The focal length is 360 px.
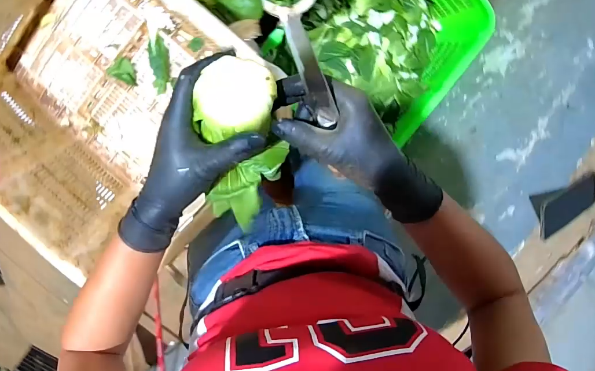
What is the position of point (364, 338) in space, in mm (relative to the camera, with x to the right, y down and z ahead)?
(50, 105, 229)

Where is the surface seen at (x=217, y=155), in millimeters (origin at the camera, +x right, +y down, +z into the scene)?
(-61, -23, 265)

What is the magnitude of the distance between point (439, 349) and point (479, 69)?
1.05 metres

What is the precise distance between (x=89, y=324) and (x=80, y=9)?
29.08 inches

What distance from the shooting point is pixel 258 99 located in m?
0.25

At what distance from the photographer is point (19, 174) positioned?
52.8 centimetres

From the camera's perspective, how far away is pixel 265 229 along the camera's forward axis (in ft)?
1.49

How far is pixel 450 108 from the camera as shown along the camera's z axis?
105.3 centimetres

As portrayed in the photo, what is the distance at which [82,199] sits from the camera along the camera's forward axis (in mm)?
648

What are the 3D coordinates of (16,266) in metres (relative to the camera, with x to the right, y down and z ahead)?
(-1.497, 0.477, 1.458)

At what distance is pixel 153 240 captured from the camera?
0.29 metres

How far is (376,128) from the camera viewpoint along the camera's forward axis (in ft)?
0.91

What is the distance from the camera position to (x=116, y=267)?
0.926 feet

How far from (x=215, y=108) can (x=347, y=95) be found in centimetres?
10.2

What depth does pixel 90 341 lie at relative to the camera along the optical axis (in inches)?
11.03

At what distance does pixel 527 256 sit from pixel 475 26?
0.73 metres

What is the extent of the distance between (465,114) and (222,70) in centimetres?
90.7

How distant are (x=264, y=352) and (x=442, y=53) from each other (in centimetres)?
114.7
